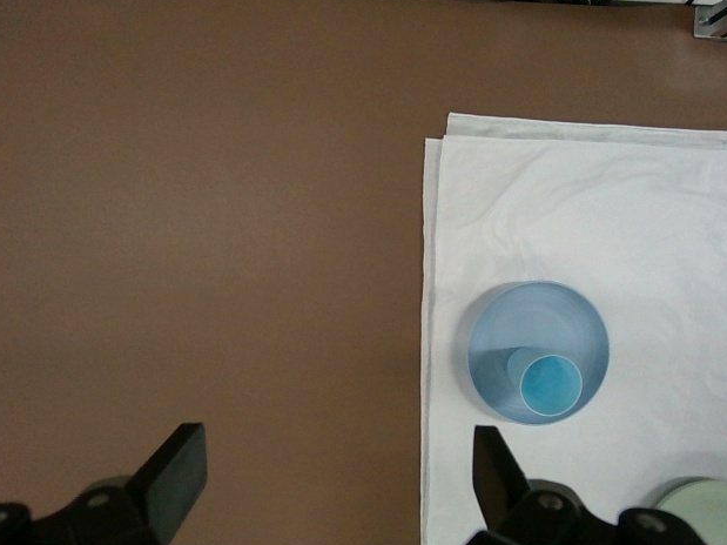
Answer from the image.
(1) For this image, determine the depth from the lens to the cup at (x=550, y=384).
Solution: approx. 58.4 cm
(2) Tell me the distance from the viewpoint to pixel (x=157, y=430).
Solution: approx. 62.3 cm
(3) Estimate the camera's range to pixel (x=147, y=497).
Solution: approx. 11.4 cm
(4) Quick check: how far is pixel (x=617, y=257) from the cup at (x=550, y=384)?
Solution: approx. 20.6 cm
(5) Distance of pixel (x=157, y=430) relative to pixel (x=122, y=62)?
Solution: approx. 49.9 cm
